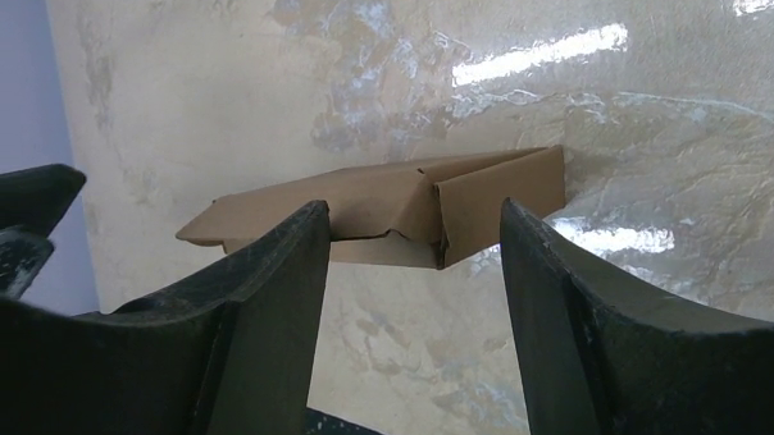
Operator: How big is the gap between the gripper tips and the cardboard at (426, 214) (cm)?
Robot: 0.3 centimetres
